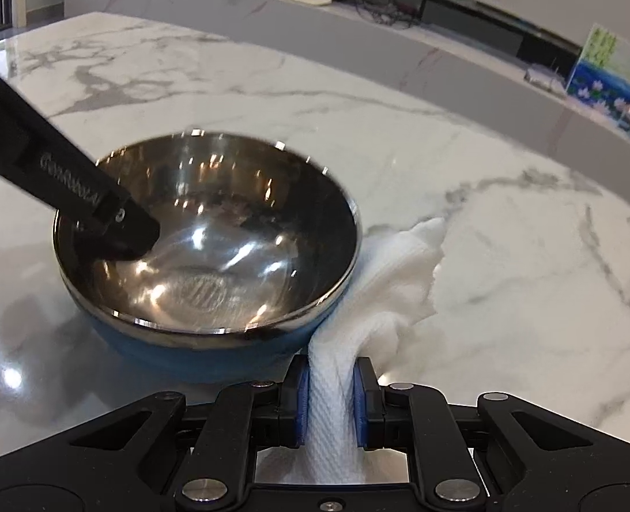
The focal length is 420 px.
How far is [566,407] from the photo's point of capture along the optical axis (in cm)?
20.7

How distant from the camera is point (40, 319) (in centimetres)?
19.2

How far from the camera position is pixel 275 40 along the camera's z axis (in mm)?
1483

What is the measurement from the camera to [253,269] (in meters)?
0.190

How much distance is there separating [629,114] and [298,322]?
4.972ft

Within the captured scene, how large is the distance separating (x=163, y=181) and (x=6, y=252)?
0.126 metres

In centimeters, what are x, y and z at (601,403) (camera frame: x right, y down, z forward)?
(17.6, 9.1, 21.3)

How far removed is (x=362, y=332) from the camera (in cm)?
14.0

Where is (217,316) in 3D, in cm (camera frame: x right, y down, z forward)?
(-4.1, 2.5, 17.6)

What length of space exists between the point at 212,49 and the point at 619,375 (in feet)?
1.922

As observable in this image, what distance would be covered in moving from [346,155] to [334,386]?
0.904ft

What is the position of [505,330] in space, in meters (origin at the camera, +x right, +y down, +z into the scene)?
(0.117, 0.046, 0.245)

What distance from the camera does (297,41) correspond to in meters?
1.449

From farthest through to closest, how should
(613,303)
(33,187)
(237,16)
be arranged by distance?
(237,16) → (613,303) → (33,187)

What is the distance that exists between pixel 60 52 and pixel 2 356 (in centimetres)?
49.6

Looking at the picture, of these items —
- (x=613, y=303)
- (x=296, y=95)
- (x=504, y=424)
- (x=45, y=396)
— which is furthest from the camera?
(x=296, y=95)

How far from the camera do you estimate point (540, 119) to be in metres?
1.197

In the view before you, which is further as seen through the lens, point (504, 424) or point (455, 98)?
point (455, 98)

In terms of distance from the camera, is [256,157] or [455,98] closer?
[256,157]

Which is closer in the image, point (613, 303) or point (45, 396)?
point (45, 396)

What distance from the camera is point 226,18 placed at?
1.518m

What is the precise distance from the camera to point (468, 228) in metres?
0.319

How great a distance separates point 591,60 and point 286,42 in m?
1.108
